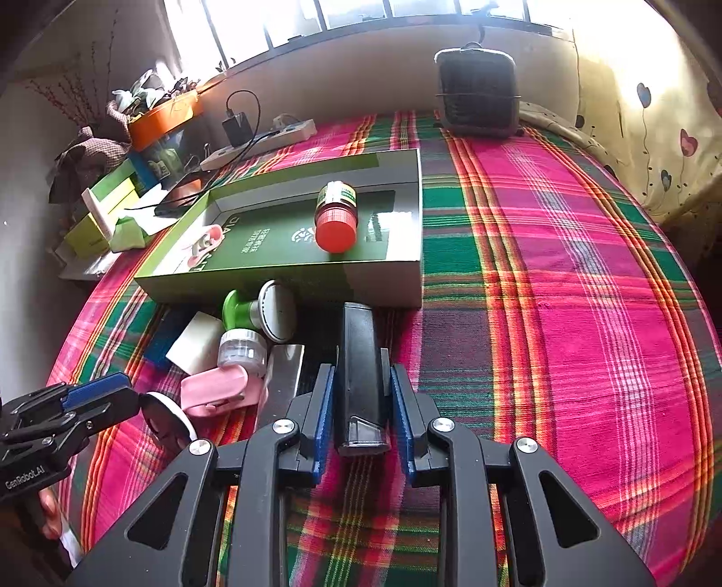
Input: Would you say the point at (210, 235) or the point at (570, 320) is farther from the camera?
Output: The point at (210, 235)
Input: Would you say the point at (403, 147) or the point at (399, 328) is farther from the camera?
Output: The point at (403, 147)
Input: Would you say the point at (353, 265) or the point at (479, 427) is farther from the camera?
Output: The point at (353, 265)
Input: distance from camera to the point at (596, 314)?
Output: Approximately 11.9 centimetres
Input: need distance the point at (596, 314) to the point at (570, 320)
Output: Approximately 2.2 centimetres
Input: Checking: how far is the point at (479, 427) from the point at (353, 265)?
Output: Approximately 9.6 centimetres
